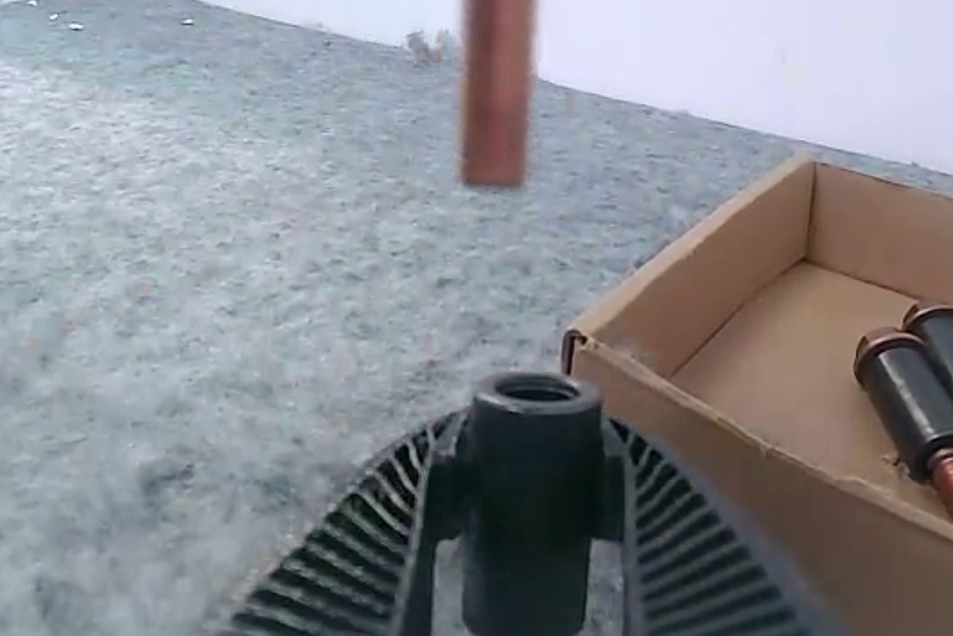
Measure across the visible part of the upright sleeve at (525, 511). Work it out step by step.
Real span ≈ 2.1 cm
Endpoints: (462, 511), (602, 511)
Span in pixels = 602 - 462 = 140 px
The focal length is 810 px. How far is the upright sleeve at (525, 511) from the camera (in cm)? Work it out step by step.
Depth = focal length * real span / span in pixels = 810 * 2.1 / 140 = 12.2 cm
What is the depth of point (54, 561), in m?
0.185
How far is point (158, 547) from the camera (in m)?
0.192
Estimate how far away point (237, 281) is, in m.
0.287
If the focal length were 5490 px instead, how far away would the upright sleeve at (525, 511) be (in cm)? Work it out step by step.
Depth = focal length * real span / span in pixels = 5490 * 2.1 / 140 = 82.3 cm
